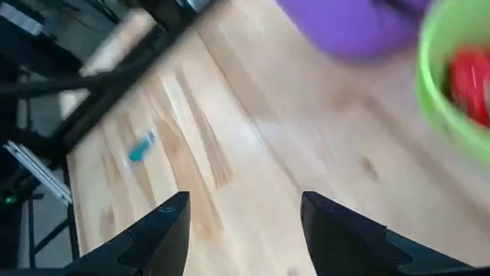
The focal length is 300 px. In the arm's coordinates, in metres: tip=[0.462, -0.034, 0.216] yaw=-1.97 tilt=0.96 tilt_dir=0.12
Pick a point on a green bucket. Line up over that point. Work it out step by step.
Green bucket: at (473, 18)
Where the gripper would land: (376, 260)
Error right in the picture: about 0.108 m
Error up in the picture: about 0.146 m
Picture right, in the arm's axes = (cos(yaw), sin(yaw)) = (cos(-1.97), sin(-1.97)) = (-0.389, -0.921)
Picture up, in the arm's axes = (-sin(yaw), cos(yaw)) = (0.921, -0.389)
Move = error right * picture right + error up * picture up = 0.108 * (-0.389, -0.921) + 0.146 * (0.921, -0.389) = (0.092, -0.156) m
Target = tip + move = (0.462, -0.034) + (0.092, -0.156) = (0.554, -0.190) m
Distance to move = sqrt(0.092^2 + (-0.156)^2) = 0.181 m
Lined up before moving (within 0.02 m)? 0.181 >= 0.02, so no
